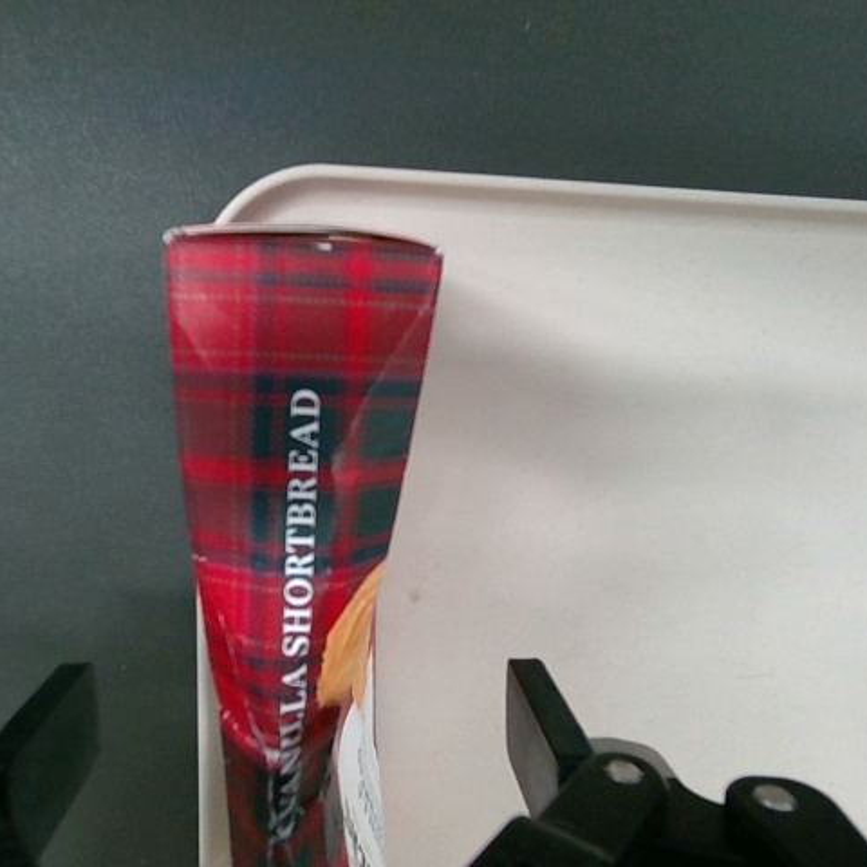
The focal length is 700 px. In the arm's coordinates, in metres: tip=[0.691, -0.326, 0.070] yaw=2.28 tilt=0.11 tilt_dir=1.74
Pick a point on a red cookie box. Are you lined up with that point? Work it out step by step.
Red cookie box: at (297, 454)
Where the gripper would land: (296, 667)
Gap right in the picture ≈ -0.001 m
Gap up in the picture ≈ 0.062 m
Picture right, in the arm's axes = (cos(yaw), sin(yaw)) = (cos(2.28), sin(2.28)) = (-0.651, 0.759)
Picture up, in the arm's axes = (-sin(yaw), cos(yaw)) = (-0.759, -0.651)
Move = gap right * picture right + gap up * picture up = -0.001 * (-0.651, 0.759) + 0.062 * (-0.759, -0.651) = (-0.046, -0.041) m
Target = tip + move = (0.691, -0.326) + (-0.046, -0.041) = (0.645, -0.367) m
Length of the move = sqrt((-0.046)^2 + (-0.041)^2) = 0.062 m
Lined up (within 0.02 m)? 0.062 >= 0.02, so no
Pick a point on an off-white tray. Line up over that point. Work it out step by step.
Off-white tray: at (669, 454)
Where the gripper would land: (296, 667)
Gap right in the picture ≈ 0.122 m
Gap up in the picture ≈ 0.033 m
Picture right, in the arm's axes = (cos(yaw), sin(yaw)) = (cos(2.28), sin(2.28)) = (-0.651, 0.759)
Picture up, in the arm's axes = (-sin(yaw), cos(yaw)) = (-0.759, -0.651)
Move = gap right * picture right + gap up * picture up = 0.122 * (-0.651, 0.759) + 0.033 * (-0.759, -0.651) = (-0.104, 0.071) m
Target = tip + move = (0.691, -0.326) + (-0.104, 0.071) = (0.587, -0.255) m
Length of the move = sqrt((-0.104)^2 + 0.071^2) = 0.126 m
Lined up to begin with (within 0.02 m)? 0.126 >= 0.02, so no
